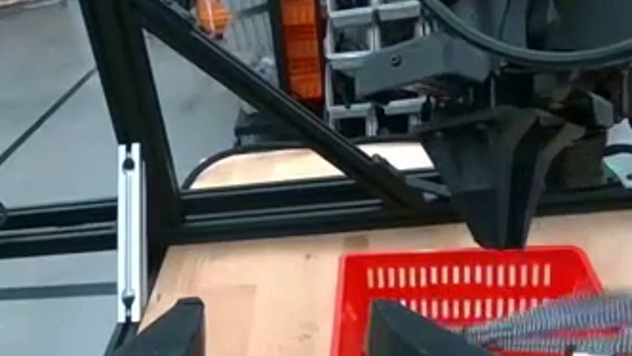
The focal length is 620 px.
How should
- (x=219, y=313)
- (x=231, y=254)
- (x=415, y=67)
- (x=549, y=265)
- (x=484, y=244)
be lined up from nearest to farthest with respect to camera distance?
(x=415, y=67), (x=484, y=244), (x=549, y=265), (x=219, y=313), (x=231, y=254)

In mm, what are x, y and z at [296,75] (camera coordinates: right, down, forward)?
(-90, -405, 2516)

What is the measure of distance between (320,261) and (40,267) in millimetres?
1817

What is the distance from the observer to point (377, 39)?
2.05 meters

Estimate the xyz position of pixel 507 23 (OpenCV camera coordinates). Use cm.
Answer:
(8.9, -7.3, 31.7)

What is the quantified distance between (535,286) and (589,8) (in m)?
0.19

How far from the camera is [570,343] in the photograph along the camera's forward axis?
13.35 inches

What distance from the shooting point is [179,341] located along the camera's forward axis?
0.272 ft

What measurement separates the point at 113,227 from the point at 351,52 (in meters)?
1.65

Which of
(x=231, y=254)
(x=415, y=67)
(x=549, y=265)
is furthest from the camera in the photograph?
(x=231, y=254)

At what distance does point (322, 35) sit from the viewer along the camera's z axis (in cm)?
233.6

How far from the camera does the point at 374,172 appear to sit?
545mm

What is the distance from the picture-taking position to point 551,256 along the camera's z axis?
420mm

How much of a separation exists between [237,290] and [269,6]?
6.768 ft

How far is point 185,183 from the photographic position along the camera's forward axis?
0.66m

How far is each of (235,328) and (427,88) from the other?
245 millimetres

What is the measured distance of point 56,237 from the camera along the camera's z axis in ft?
1.87

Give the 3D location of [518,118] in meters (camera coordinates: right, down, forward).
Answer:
(0.093, -0.027, 0.311)

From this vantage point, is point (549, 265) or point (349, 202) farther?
point (349, 202)

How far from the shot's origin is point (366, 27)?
2063 mm

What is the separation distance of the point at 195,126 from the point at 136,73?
7.822 feet

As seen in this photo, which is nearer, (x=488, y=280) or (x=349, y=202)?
(x=488, y=280)

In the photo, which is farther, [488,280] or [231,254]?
[231,254]
